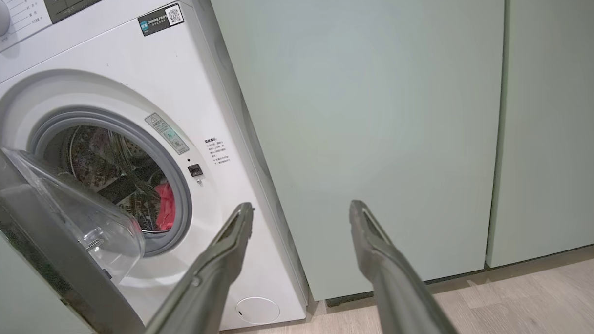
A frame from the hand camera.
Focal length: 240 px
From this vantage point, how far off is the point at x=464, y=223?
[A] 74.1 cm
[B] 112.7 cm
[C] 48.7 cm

[C]

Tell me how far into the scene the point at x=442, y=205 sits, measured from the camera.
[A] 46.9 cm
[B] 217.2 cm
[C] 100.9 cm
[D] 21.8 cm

[A]

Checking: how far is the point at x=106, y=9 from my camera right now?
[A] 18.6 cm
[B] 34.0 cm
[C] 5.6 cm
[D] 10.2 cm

[B]

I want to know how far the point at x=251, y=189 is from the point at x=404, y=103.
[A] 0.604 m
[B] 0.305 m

[B]

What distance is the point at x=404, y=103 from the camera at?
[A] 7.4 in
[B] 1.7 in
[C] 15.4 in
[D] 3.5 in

[C]

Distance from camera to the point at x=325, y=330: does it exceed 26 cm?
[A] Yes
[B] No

[A]

